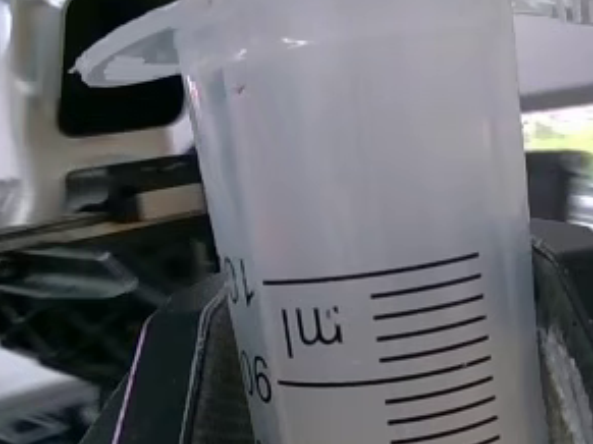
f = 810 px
Depth to the spot at (212, 165), please. Reply in plain English.
It's about 8.5 centimetres away.
i need the depth for the spot at (361, 104)
Reply in plain English.
It's about 7.6 centimetres away.
What distance is the spot at (498, 225) from the camera at? Reply in plain English.
8.0 centimetres.
